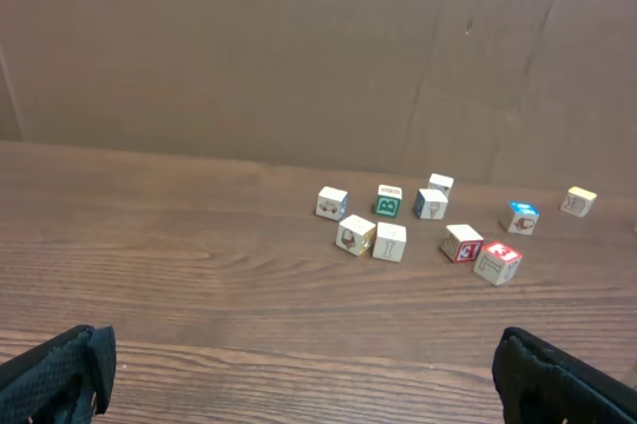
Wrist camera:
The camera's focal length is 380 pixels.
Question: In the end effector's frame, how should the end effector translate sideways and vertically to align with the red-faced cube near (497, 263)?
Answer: right 8.3 inches, down 5.7 inches

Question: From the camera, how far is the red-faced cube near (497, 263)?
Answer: roughly 15.3 inches

